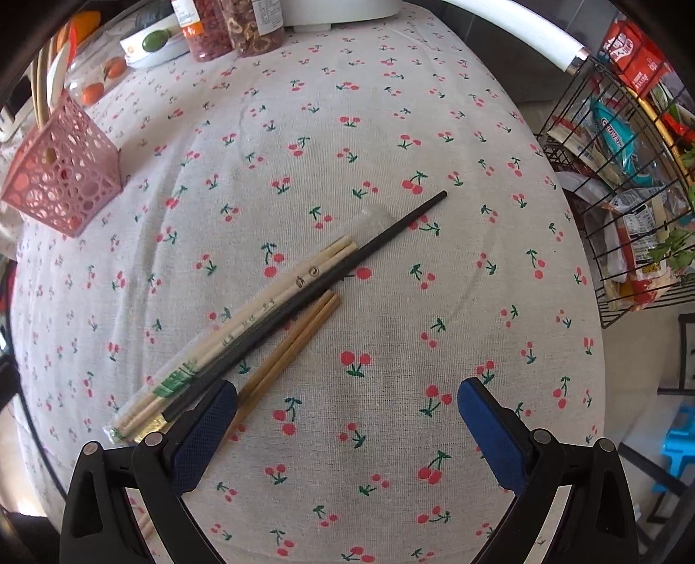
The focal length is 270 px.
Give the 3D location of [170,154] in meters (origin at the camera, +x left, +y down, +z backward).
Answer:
(0.133, -0.112, -0.142)

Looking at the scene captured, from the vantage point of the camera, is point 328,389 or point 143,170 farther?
point 143,170

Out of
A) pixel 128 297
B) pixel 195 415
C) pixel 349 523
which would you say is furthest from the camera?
pixel 128 297

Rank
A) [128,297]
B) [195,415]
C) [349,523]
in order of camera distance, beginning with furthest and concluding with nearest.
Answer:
[128,297]
[349,523]
[195,415]

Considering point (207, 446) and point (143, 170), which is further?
point (143, 170)

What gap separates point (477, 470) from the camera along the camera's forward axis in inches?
4.16

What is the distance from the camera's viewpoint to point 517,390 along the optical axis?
115 millimetres

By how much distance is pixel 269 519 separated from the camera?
10.1 cm

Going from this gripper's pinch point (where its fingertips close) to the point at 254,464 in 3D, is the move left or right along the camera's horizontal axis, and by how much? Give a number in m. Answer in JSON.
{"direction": "left", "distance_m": 0.048}

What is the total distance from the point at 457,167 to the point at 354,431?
0.529 feet

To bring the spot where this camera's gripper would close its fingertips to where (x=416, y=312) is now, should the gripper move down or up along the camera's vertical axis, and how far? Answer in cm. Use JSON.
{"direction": "up", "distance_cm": 3.3}

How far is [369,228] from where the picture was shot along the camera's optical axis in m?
0.133

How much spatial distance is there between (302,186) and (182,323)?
99 millimetres

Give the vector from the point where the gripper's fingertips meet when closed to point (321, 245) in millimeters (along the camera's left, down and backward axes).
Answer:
(15, -66, -1)

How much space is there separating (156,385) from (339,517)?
11.8cm

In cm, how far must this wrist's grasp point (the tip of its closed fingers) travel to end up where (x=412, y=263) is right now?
6.4

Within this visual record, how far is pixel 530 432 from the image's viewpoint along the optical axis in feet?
0.217

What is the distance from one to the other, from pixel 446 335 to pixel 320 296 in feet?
0.206

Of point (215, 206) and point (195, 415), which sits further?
point (215, 206)

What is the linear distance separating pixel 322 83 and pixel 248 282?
0.168 metres

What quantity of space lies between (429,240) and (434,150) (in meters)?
0.068

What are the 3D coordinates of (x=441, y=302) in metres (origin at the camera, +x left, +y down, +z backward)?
(-0.045, -0.002, -0.126)

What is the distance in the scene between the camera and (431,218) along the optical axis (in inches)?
5.31

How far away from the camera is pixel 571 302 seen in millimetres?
123

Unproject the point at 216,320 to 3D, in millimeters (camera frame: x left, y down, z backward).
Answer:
(67, 8, -122)

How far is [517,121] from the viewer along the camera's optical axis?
155mm

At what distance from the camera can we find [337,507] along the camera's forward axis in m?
0.103
